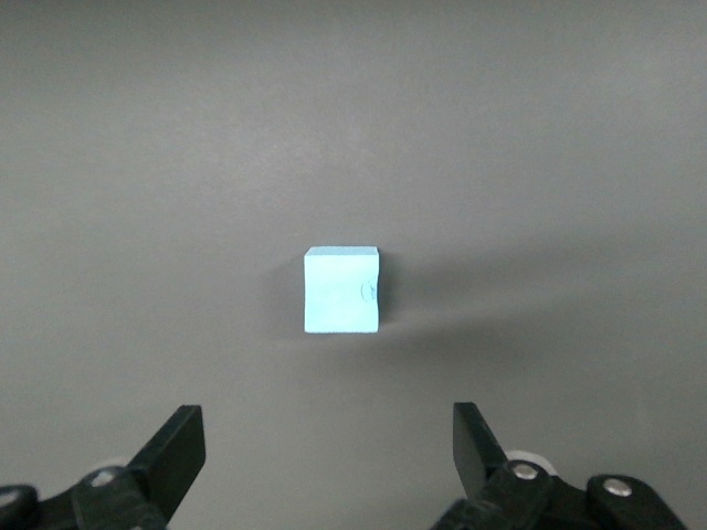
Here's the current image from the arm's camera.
[request] In this picture, how far from the camera is the point at 499,414?
[reply] 401 millimeters
[request] How far into the scene is the point at 84,98, counting from the camera?
[reply] 361 millimeters
[request] How far from the point at 84,98 is the point at 653,434?
[reply] 596 millimeters
[request] How far is the point at 154,219 from me, looking through this camera?
[reply] 376 millimeters
[request] does the point at 653,434 sit further than 600 millimeters away from the lens
Return a boolean.
[reply] false
